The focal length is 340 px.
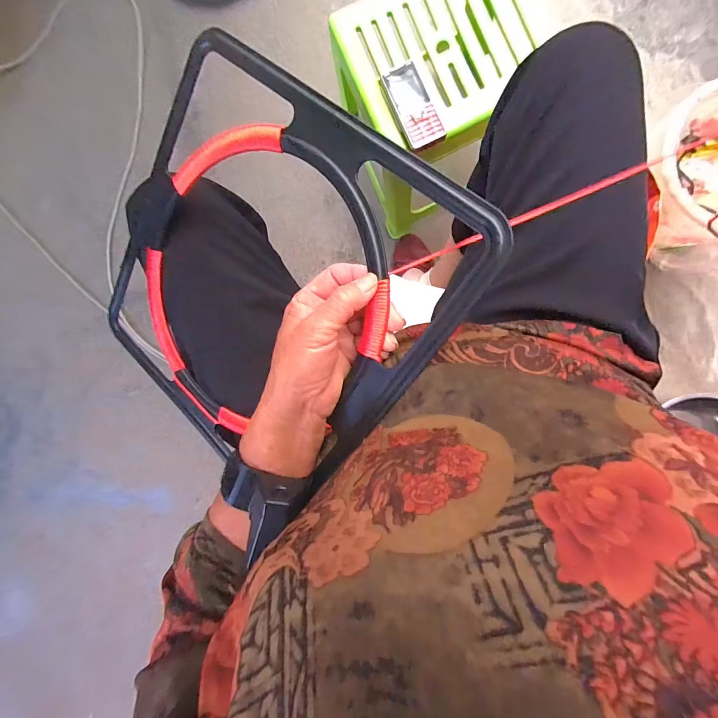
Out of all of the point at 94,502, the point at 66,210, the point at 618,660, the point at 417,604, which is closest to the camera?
the point at 618,660

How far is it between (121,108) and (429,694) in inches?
51.47

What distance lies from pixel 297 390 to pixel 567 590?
7.20 inches

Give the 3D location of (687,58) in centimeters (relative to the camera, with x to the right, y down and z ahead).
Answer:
(66.6, -61.0, 69.4)

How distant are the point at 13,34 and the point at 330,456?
1501mm

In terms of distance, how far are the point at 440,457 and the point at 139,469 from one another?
1.387 meters

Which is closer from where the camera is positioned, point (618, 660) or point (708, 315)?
point (618, 660)

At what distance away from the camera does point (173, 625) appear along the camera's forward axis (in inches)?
10.14

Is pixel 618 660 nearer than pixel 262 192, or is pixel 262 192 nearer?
pixel 618 660

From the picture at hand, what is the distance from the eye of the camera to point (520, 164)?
13.93 inches

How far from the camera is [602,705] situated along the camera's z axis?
0.106m

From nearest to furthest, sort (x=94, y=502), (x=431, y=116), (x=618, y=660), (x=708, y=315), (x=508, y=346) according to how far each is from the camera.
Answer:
(x=618, y=660) < (x=508, y=346) < (x=431, y=116) < (x=708, y=315) < (x=94, y=502)

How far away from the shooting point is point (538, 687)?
0.111m

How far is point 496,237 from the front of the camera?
0.211 meters

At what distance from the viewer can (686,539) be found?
0.424 ft

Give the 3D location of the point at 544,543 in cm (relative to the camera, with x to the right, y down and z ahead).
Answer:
(7.6, 7.5, 14.0)

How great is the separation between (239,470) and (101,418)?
115.4 centimetres

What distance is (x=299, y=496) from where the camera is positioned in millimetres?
234

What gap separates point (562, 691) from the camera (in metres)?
0.109

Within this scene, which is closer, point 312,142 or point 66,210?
point 312,142

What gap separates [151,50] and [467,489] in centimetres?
124.5

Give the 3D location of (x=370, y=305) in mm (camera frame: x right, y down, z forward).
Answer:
(9, -41, 258)

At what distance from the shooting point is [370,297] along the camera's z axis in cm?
24.9
